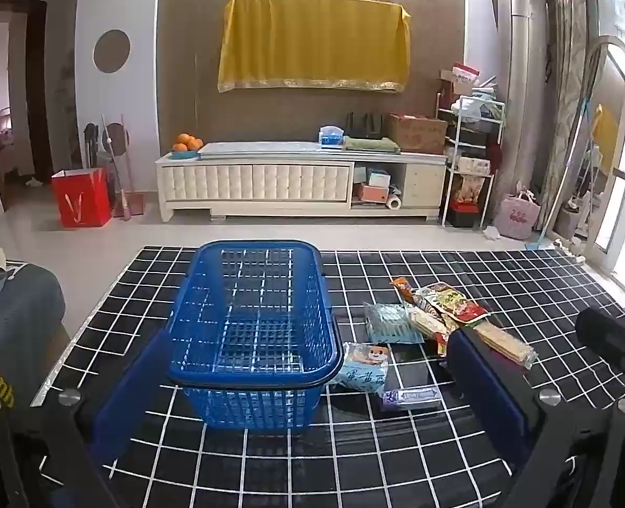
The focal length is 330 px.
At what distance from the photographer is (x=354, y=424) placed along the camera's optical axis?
34.2 cm

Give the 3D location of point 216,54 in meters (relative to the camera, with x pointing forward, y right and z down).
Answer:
(1.626, -0.578, -1.191)

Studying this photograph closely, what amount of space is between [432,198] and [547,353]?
1.534m

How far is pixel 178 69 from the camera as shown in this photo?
1654 millimetres

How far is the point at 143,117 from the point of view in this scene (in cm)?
174.7

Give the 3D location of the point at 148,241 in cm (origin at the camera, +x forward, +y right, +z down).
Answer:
(156.4, -86.7, -5.5)

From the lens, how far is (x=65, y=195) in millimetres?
1529

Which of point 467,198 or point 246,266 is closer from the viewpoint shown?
point 246,266

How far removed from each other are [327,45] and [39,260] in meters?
2.037

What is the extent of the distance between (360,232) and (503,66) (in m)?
1.401

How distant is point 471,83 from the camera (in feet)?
5.251

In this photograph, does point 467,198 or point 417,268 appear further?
point 467,198

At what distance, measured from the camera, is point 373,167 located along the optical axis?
178.0cm

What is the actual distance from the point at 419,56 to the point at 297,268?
185.6 cm

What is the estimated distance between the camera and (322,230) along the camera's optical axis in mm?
1744

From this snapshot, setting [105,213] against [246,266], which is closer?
[246,266]

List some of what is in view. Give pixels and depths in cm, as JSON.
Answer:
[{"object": "blue basket", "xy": [250, 332], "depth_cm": 47.7}]

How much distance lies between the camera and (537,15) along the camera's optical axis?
1.198 metres
